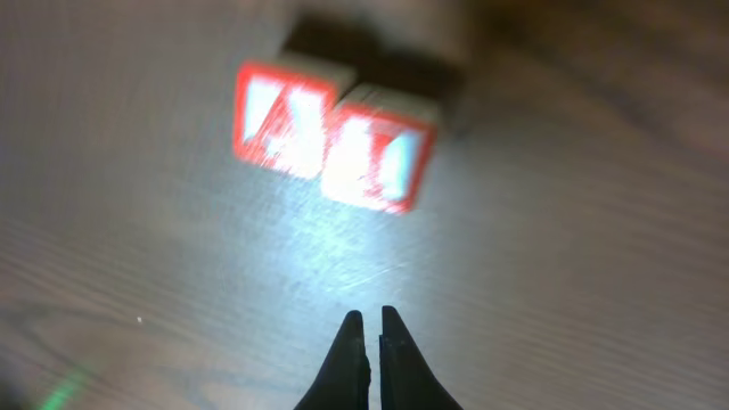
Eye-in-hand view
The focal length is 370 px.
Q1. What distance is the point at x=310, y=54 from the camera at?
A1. 129 mm

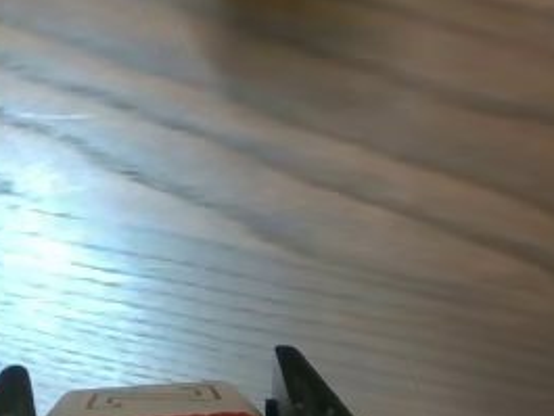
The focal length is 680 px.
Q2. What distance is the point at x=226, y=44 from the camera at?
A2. 163 mm

